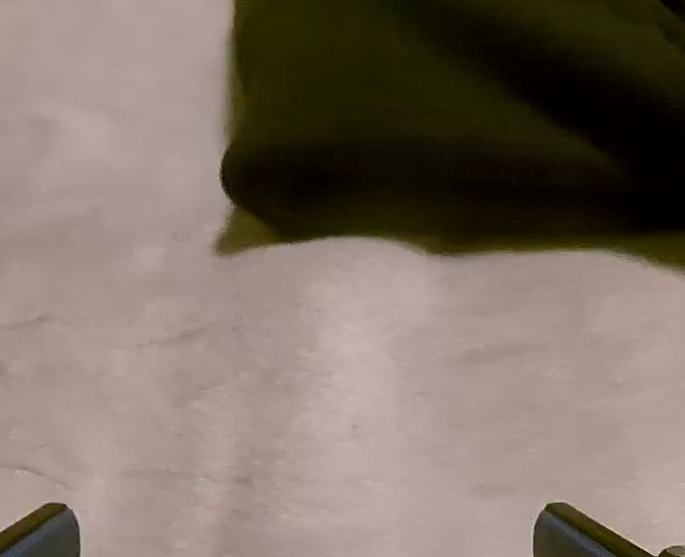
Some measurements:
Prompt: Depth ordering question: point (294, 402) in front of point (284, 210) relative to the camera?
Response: Yes.

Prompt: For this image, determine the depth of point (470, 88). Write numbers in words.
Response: Two hundred ninety millimetres.

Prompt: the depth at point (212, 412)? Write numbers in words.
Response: Two hundred forty-one millimetres.

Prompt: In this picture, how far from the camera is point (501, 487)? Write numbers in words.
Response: Two hundred twenty-two millimetres.

